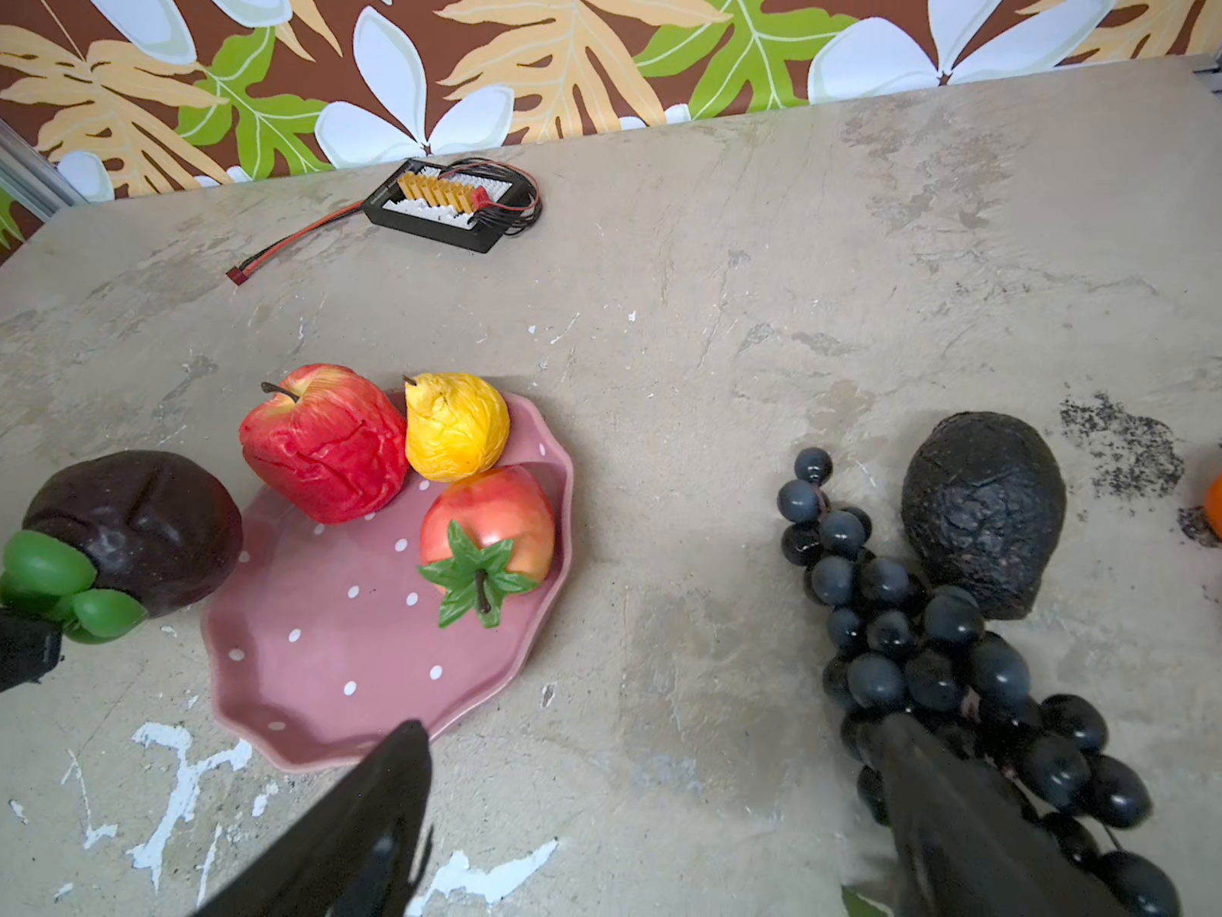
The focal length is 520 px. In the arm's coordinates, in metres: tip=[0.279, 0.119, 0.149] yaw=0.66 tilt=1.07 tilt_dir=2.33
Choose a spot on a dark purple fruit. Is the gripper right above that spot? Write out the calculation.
Dark purple fruit: pixel (1112, 797)
Spot straight below the gripper: (710, 796)
Gap right in the image: about 0.119 m
Gap up in the image: about -0.002 m
Image right, in the arm's axes = (cos(yaw), sin(yaw)) = (cos(0.66), sin(0.66)) = (0.790, 0.613)
Image up, in the arm's axes = (-sin(yaw), cos(yaw)) = (-0.613, 0.790)
Move = gap right * image right + gap up * image up = 0.119 * (0.790, 0.613) + (-0.002) * (-0.613, 0.790) = (0.095, 0.071) m
New position = tip + move = (0.279, 0.119) + (0.095, 0.071) = (0.374, 0.190) m
Distance to move = sqrt(0.095^2 + 0.071^2) = 0.119 m
Lined up (within 0.02 m)? 0.119 >= 0.02, so no
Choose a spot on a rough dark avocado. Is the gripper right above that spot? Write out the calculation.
Rough dark avocado: pixel (984, 485)
Spot straight below the gripper: (710, 796)
Gap right in the image: about 0.115 m
Gap up in the image: about 0.093 m
Image right, in the arm's axes = (cos(yaw), sin(yaw)) = (cos(0.66), sin(0.66)) = (0.790, 0.613)
Image up, in the arm's axes = (-sin(yaw), cos(yaw)) = (-0.613, 0.790)
Move = gap right * image right + gap up * image up = 0.115 * (0.790, 0.613) + 0.093 * (-0.613, 0.790) = (0.034, 0.144) m
New position = tip + move = (0.279, 0.119) + (0.034, 0.144) = (0.313, 0.263) m
Distance to move = sqrt(0.034^2 + 0.144^2) = 0.148 m
Lined up (within 0.02 m)? 0.148 >= 0.02, so no
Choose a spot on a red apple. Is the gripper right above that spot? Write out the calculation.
Red apple: pixel (323, 441)
Spot straight below the gripper: (710, 796)
Gap right in the image: about -0.169 m
Gap up in the image: about 0.131 m
Image right, in the arm's axes = (cos(yaw), sin(yaw)) = (cos(0.66), sin(0.66)) = (0.790, 0.613)
Image up, in the arm's axes = (-sin(yaw), cos(yaw)) = (-0.613, 0.790)
Move = gap right * image right + gap up * image up = -0.169 * (0.790, 0.613) + 0.131 * (-0.613, 0.790) = (-0.214, 0.000) m
New position = tip + move = (0.279, 0.119) + (-0.214, 0.000) = (0.065, 0.119) m
Distance to move = sqrt((-0.214)^2 + 0.000^2) = 0.214 m
Lined up (within 0.02 m)? 0.214 >= 0.02, so no
